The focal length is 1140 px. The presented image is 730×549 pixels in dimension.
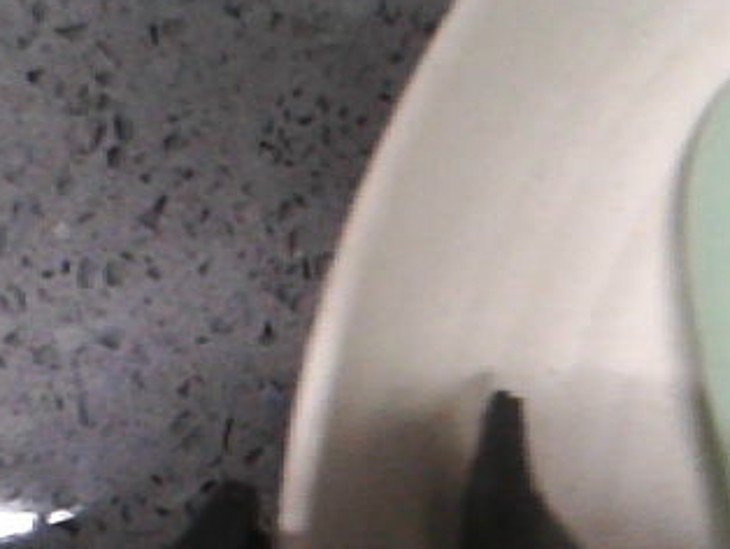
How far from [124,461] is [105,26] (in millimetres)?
51

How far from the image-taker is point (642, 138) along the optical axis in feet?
0.441

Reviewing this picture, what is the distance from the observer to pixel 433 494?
12.7 centimetres

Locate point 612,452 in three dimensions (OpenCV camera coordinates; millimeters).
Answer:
(30, 21, 136)

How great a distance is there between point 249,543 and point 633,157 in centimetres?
6.4

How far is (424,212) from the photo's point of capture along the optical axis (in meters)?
0.121

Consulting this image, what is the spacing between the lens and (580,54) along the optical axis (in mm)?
127

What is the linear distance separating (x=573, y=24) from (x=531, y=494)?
0.051m

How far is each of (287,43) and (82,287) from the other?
0.037 m

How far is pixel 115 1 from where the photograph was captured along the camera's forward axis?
0.136 m

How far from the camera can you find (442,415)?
12.6 centimetres

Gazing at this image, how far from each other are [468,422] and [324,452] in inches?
0.84

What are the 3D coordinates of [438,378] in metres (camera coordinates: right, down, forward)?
(0.008, 0.011, 0.126)

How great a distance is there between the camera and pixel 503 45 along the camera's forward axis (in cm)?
12.1

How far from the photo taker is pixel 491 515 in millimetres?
111

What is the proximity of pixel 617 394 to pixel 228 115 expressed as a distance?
57mm

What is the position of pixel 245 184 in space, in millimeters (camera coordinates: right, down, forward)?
(-14, -11, 135)

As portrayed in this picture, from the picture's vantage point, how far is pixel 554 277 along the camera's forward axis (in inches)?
5.23
